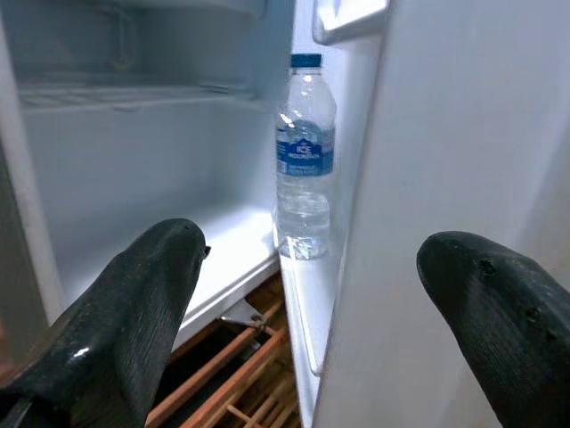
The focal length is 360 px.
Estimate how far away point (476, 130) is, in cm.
12.9
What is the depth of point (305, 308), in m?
0.341
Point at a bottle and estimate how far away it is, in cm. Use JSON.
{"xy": [305, 119], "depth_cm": 33.0}
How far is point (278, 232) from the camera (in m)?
0.385
